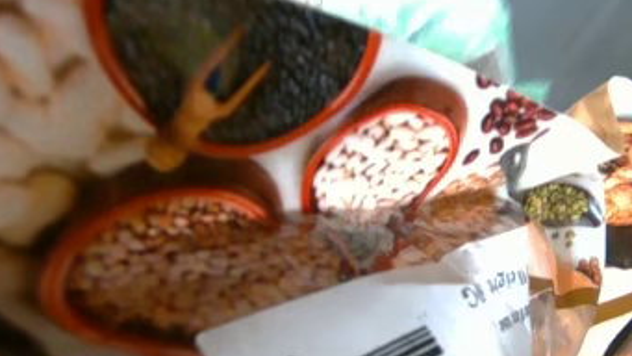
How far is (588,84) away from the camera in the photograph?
0.214 metres

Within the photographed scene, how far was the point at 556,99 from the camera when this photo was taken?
21.5cm

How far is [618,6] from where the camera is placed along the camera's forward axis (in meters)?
0.210

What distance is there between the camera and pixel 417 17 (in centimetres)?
19.1

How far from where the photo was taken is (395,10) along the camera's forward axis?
0.190 m

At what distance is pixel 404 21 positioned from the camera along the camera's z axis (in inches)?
7.51

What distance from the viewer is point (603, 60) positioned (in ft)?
0.699
